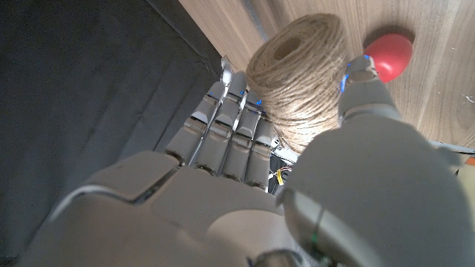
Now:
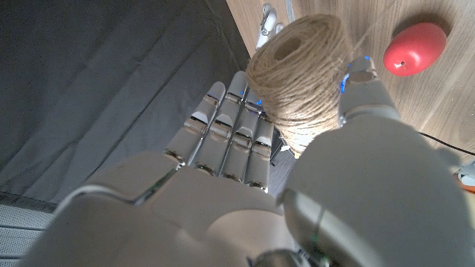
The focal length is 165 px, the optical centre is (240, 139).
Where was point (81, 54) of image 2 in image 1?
[90, 119]
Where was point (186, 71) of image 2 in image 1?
[184, 110]
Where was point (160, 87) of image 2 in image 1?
[163, 131]
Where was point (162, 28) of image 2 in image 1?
[157, 79]
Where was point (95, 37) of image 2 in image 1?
[101, 102]
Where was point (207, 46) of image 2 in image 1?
[199, 84]
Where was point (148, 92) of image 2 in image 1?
[153, 137]
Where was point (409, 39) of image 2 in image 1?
[377, 52]
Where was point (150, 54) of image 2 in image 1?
[149, 104]
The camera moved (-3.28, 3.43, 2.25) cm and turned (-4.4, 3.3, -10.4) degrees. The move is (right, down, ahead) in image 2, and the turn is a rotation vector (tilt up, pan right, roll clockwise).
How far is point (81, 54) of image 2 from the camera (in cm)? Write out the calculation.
In image 1: (90, 119)
Lens distortion: small, but non-square pixels can throw off triangulation
Estimated depth ~ 42.0 cm
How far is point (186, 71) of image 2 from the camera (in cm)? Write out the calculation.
In image 1: (184, 110)
Lens distortion: small, but non-square pixels can throw off triangulation
Estimated depth ~ 58.1 cm
